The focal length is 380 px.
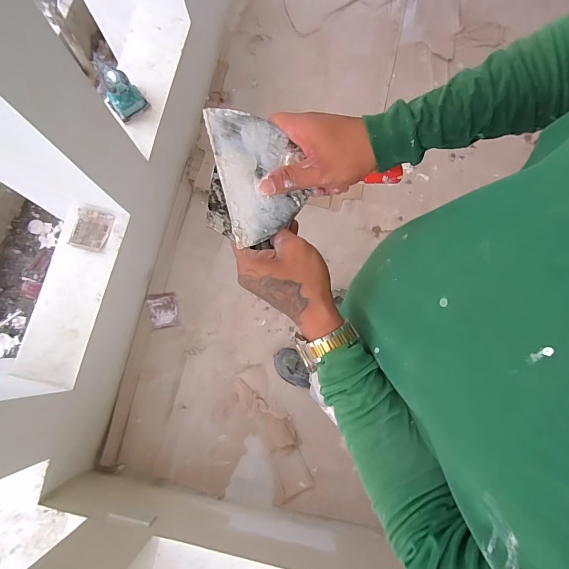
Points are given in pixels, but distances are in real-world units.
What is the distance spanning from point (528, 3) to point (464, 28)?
0.352 metres

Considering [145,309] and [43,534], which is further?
[145,309]

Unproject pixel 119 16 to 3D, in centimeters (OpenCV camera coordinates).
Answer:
(-59.5, -96.8, 137.3)

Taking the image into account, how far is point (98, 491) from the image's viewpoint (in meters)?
1.164

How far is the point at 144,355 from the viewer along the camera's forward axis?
1.420 metres

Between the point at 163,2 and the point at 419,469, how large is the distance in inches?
62.64

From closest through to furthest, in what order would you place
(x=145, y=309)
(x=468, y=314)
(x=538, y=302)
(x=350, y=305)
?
(x=538, y=302)
(x=468, y=314)
(x=350, y=305)
(x=145, y=309)

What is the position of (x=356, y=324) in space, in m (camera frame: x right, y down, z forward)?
(0.078, 0.043, 0.413)

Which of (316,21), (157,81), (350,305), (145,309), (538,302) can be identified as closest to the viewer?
(538,302)

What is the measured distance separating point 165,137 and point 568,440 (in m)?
1.595

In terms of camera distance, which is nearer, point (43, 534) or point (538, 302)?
point (538, 302)

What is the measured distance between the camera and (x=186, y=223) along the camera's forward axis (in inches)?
61.02

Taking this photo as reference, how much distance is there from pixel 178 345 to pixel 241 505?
61.6 centimetres

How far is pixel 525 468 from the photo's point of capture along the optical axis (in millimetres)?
174

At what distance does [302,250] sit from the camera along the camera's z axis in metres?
0.363

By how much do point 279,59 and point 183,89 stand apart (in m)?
0.469

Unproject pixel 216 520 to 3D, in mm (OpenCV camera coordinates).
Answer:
(-211, 733, 1180)

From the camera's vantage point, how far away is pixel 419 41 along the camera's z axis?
5.663ft

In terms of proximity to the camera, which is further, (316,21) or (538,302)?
(316,21)

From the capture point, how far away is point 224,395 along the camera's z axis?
142.4 cm

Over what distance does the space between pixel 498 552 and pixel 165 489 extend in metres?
1.351

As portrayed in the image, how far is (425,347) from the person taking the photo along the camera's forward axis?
0.264m

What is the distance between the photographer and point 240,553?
1.039 m
